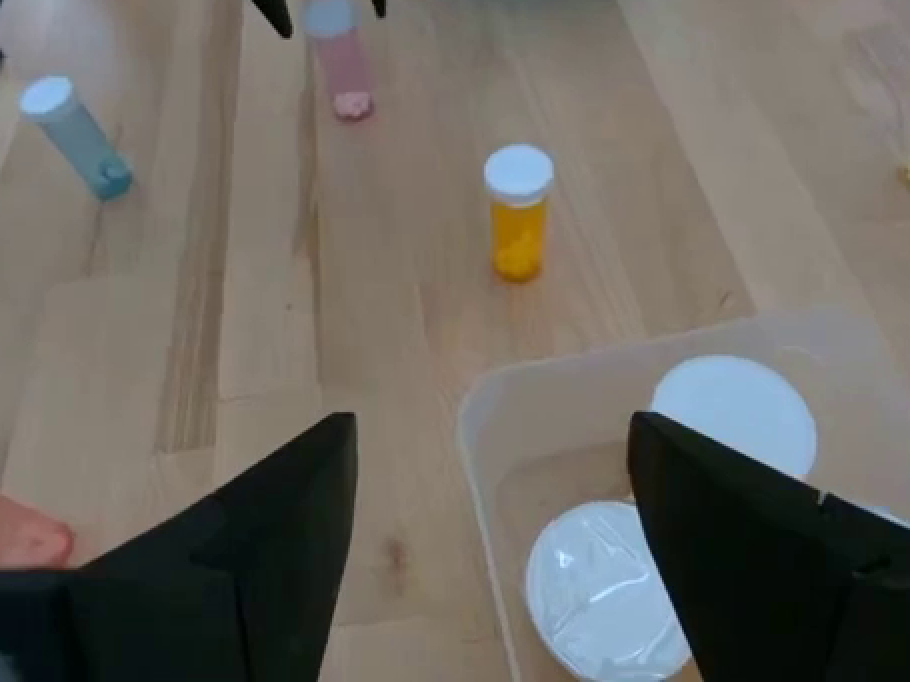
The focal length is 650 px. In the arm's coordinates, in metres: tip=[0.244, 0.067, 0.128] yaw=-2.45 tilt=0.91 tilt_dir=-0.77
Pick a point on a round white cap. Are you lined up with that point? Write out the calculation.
Round white cap: pixel (721, 393)
Spot straight below the gripper: (514, 581)
Error right in the image ≈ 0.062 m
Error up in the image ≈ 0.039 m
Image right, in the arm's axes = (cos(yaw), sin(yaw)) = (cos(-2.45), sin(-2.45)) = (-0.770, -0.638)
Image up, in the arm's axes = (-sin(yaw), cos(yaw)) = (0.638, -0.770)
Move = error right × image right + error up × image up = 0.062 × (-0.770, -0.638) + 0.039 × (0.638, -0.770) = (-0.023, -0.070) m
Target = tip + move = (0.244, 0.067) + (-0.023, -0.070) = (0.221, -0.003) m
Distance to move = √((-0.023)² + (-0.070)²) = 0.074 m
Lined up (within 0.02 m)? 0.074 ≥ 0.02, so no
